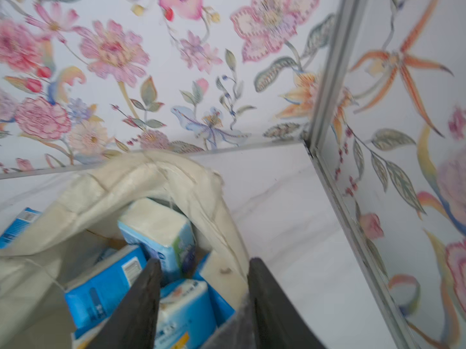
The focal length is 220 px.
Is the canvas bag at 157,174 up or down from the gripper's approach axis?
For pointing at the canvas bag at 157,174, the required vertical shift in the gripper's frame is down.
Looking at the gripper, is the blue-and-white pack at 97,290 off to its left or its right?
I'd say left.
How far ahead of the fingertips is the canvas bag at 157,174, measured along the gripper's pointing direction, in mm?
About 176 millimetres.
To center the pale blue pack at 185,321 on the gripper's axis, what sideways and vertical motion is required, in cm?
You'd move 2.0 centimetres to the left and 16.8 centimetres down.
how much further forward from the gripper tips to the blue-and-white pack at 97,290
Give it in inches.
Estimated 3.6 inches.
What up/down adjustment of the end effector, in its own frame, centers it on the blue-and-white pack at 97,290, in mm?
Go 162 millimetres down.
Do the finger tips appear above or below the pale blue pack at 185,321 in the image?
The finger tips appear above the pale blue pack at 185,321 in the image.
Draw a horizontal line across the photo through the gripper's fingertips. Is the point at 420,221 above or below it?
The point at 420,221 appears above the gripper's fingertips in the photo.
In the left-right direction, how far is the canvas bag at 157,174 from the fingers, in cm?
Roughly 6.2 centimetres to the left.
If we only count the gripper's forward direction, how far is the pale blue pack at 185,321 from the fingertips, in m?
Looks like 0.067 metres.
